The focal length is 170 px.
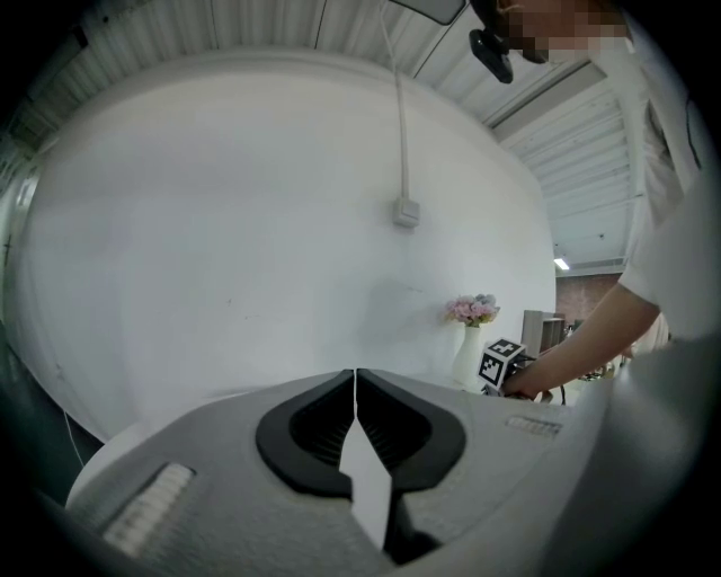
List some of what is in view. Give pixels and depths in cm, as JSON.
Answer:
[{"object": "bare wall", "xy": [225, 248], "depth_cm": 41.3}]

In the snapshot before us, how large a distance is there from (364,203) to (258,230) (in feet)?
1.14

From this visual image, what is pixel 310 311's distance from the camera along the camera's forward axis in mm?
478

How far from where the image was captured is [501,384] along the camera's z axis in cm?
23.3

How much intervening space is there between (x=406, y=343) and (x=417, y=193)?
576mm

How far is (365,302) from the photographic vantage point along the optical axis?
52.8cm

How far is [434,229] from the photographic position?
2.050 feet

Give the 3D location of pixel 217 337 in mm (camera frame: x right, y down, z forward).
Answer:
(-391, 147, 396)

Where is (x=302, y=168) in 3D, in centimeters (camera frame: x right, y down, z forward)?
(-17.5, -38.7, 48.3)

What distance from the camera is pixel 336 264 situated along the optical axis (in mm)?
506

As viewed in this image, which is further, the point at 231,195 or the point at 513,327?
the point at 513,327

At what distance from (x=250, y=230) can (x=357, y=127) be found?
1.931 ft

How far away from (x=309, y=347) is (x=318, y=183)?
515 mm

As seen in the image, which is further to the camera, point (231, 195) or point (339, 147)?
point (339, 147)

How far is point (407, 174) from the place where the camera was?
59.9cm

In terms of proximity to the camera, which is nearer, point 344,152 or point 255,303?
point 255,303

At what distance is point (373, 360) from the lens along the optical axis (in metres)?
0.53

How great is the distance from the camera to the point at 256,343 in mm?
429
